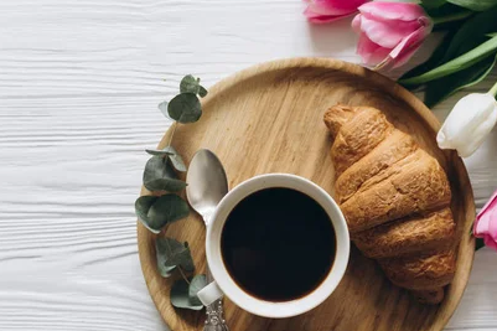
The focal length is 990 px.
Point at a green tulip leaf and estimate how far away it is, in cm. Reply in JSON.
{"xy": [481, 29], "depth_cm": 68.4}
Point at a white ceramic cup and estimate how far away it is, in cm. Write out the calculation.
Pixel: (228, 282)
Edge pixels: (205, 304), (332, 198)
Apparent size = √((332 − 205)² + (304 − 198)²) = 165 px
True size ≈ 10.6 cm
Distance from the camera = focal length × true size / apparent size = 990 × 10.6 / 165 = 63.6 cm
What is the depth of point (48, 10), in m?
0.71
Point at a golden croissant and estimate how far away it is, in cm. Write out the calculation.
Pixel: (393, 200)
Edge pixels: (343, 105), (440, 299)
Apparent size = √((440 − 343)² + (299 − 105)²) = 217 px
True size ≈ 14.3 cm
Distance from the camera = focal length × true size / apparent size = 990 × 14.3 / 217 = 65.2 cm
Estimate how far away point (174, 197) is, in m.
0.67
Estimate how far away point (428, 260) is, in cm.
65.4
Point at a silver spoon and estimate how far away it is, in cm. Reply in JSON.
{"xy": [206, 203], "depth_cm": 67.5}
